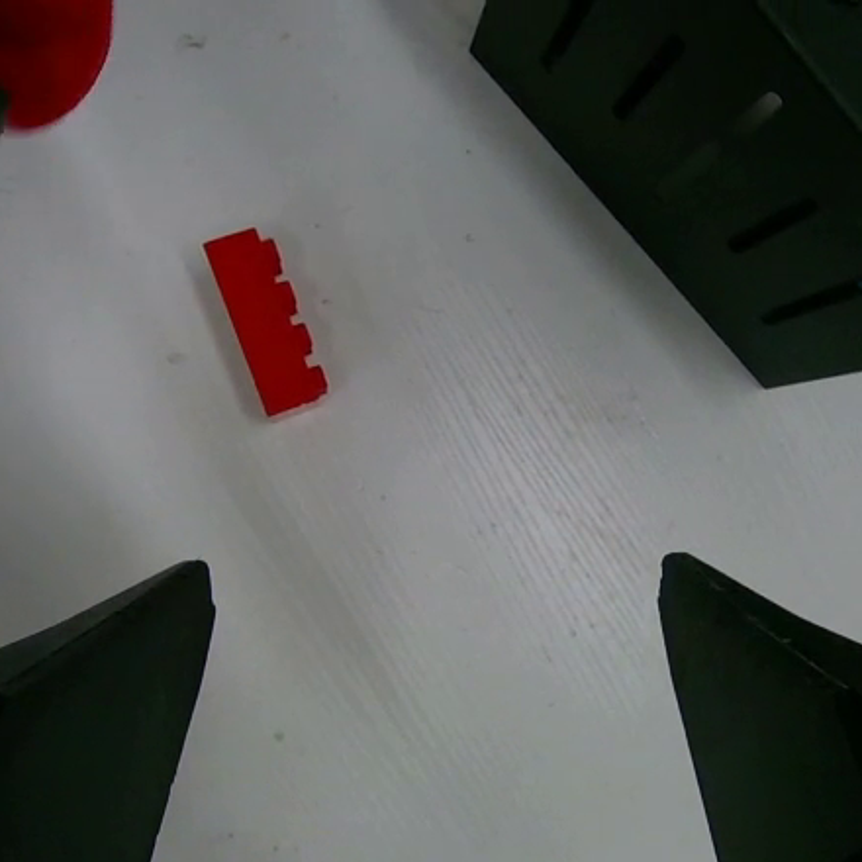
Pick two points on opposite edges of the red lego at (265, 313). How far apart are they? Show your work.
Physical size ≈ 6.3 cm
Opposite edges: (235, 234), (300, 406)
Size in the image = √((300 − 235)² + (406 − 234)²) = 184 px
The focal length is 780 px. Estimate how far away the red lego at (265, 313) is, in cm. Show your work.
Distance from the camera = focal length × physical size / size in the image = 780 × 6.3 / 184 = 26.7 cm
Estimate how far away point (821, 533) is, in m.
0.340
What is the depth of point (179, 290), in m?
0.291
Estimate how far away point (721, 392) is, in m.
0.332
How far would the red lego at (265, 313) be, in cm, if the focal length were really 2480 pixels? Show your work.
Distance from the camera = focal length × physical size / size in the image = 2480 × 6.3 / 184 = 84.9 cm
